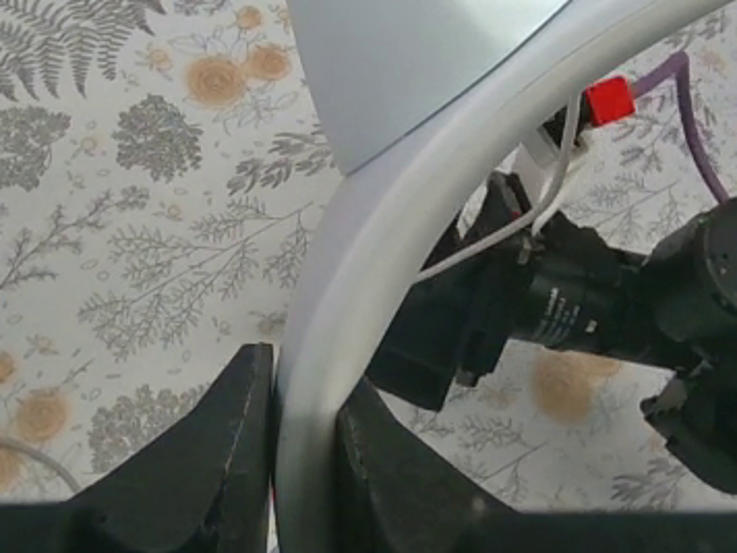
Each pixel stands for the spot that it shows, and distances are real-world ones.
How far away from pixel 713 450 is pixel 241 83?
0.370m

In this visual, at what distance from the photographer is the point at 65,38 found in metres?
0.539

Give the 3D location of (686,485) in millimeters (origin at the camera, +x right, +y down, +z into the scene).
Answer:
(211, 139, 558)

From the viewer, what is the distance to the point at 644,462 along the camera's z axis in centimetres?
55.6

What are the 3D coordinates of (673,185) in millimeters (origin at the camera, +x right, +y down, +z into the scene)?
(227, -68, 624)

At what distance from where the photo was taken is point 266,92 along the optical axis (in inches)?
22.19

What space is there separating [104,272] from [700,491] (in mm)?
418

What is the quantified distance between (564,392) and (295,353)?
1.540ft

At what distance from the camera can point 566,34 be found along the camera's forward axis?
9.6 cm

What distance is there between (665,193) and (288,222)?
285 millimetres

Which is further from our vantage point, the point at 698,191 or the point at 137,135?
the point at 698,191

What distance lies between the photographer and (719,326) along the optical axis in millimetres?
356

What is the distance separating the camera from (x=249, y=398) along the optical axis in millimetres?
113

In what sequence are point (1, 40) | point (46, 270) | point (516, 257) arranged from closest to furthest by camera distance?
point (516, 257) < point (46, 270) < point (1, 40)

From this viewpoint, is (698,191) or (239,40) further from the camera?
(698,191)

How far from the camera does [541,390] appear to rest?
55.2cm

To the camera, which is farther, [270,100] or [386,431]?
[270,100]

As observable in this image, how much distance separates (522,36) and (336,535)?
7.2 cm

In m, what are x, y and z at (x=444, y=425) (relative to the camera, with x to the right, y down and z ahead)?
(0.048, 0.096, 0.529)

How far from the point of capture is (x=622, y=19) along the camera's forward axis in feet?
0.314

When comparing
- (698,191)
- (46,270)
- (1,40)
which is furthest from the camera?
(698,191)

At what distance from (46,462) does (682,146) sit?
50.5 centimetres

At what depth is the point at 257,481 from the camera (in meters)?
0.100
